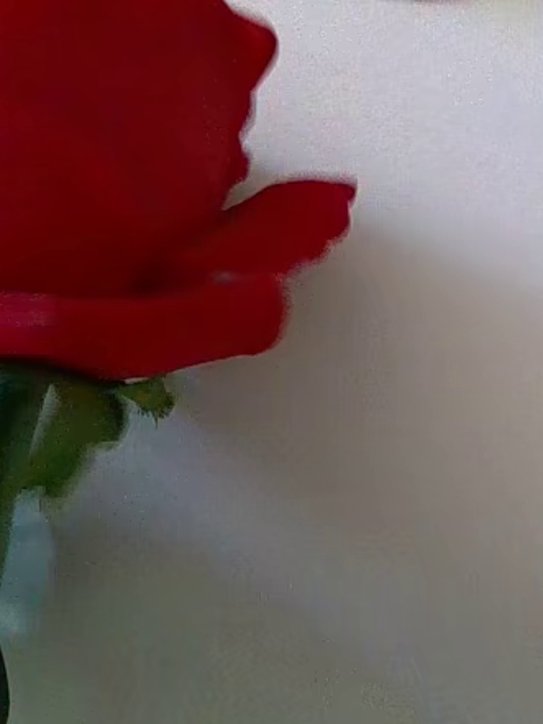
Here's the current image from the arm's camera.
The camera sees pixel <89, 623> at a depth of 129 mm.
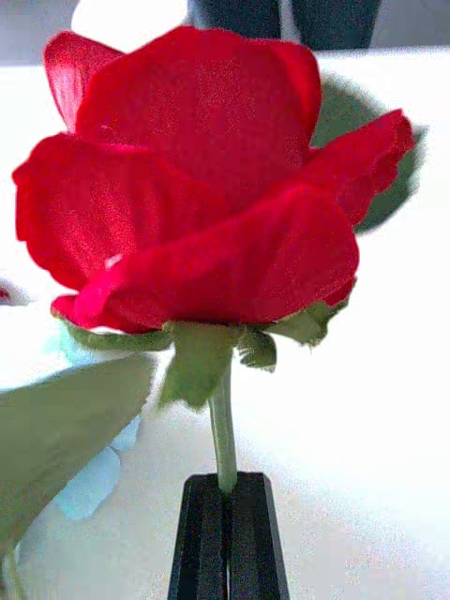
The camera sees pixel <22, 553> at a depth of 189 mm.
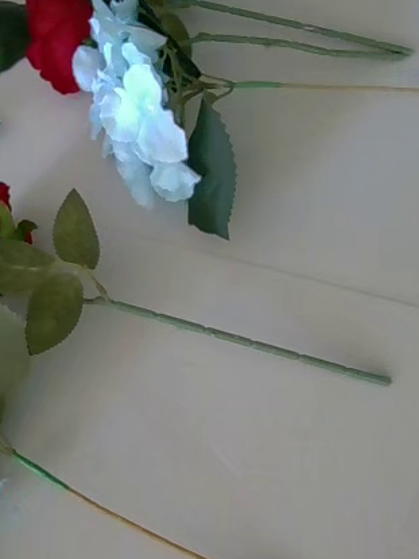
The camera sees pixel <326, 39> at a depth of 475 mm.
